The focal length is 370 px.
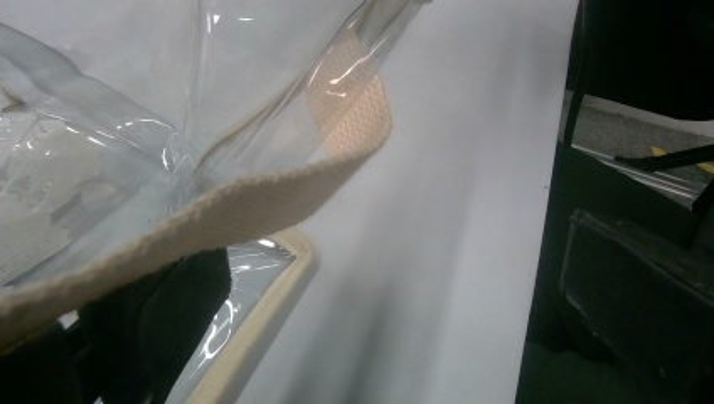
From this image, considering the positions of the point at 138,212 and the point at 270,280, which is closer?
the point at 270,280

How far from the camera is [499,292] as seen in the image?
180 mm

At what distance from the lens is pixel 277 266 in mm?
172

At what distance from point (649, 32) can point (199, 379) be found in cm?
136.2

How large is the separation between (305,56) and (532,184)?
203 millimetres

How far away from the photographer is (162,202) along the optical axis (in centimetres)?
19.5

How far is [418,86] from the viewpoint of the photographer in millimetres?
286

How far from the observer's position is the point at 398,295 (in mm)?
175

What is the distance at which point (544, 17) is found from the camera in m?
0.387

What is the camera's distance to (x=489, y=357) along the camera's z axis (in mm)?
160

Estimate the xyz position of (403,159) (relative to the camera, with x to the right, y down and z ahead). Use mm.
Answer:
(29, -28, 233)

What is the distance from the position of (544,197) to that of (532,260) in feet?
0.159

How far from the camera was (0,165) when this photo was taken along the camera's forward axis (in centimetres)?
20.1

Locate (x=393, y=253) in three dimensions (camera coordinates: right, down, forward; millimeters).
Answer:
(19, 26, 189)

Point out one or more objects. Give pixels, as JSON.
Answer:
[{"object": "beige strap", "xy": [253, 202]}]

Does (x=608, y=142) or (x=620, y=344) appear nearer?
(x=620, y=344)

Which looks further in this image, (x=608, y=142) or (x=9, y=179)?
(x=608, y=142)

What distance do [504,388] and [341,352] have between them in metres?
0.070
